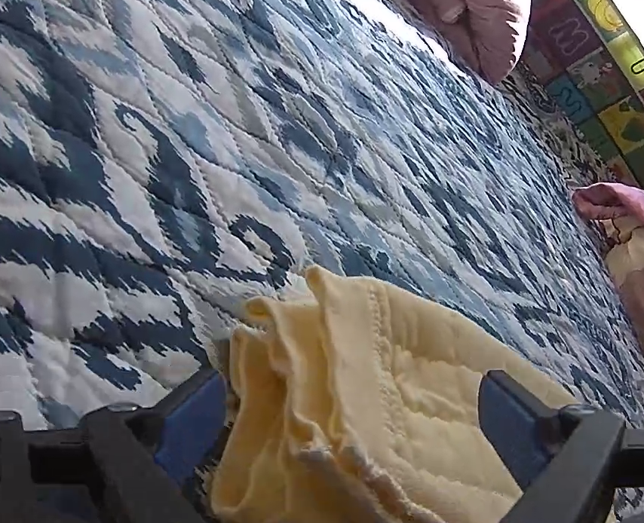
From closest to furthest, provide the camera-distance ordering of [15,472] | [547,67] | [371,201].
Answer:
[15,472]
[371,201]
[547,67]

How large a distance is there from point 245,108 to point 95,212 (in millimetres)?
150

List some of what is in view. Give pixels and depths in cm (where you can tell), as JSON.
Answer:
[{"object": "folded pale yellow quilted garment", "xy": [389, 407]}, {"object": "blue patterned bedspread", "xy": [50, 105], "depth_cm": 20.4}]

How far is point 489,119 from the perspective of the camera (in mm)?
907

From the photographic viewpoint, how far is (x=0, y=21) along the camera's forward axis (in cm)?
20.2

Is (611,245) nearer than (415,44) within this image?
No

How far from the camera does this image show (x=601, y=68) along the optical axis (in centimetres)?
150.0

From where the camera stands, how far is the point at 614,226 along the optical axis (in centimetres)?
120.7

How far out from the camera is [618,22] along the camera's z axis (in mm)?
1389

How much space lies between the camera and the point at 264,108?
13.27 inches

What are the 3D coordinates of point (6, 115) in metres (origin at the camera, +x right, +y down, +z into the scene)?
(-0.119, -0.054, 0.183)

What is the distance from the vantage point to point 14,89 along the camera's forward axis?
7.55 inches

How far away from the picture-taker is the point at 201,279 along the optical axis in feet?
0.73

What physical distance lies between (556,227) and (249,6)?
650 mm

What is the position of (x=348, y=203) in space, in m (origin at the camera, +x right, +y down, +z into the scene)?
(0.016, -0.036, 0.351)

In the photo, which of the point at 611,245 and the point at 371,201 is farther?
the point at 611,245

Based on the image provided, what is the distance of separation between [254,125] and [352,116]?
0.484 ft

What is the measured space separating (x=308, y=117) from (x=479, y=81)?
797 mm
